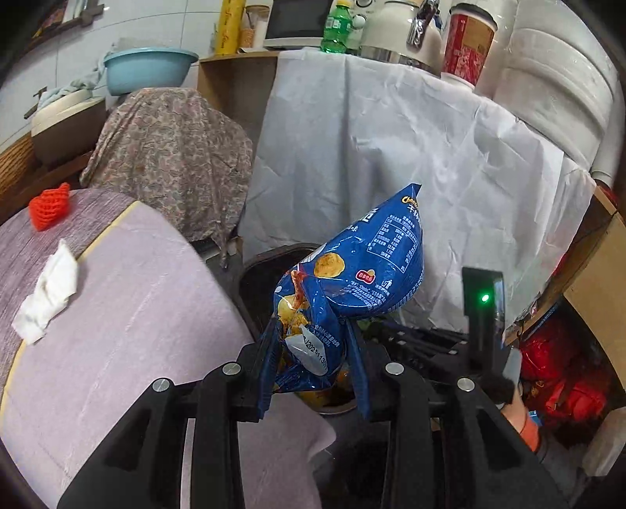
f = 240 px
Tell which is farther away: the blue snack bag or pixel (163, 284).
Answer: Pixel (163, 284) is more distant.
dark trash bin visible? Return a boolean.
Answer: True
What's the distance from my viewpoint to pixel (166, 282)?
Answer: I'd say 17.9 cm.
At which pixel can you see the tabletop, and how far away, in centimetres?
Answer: (117, 313), 14.7 cm
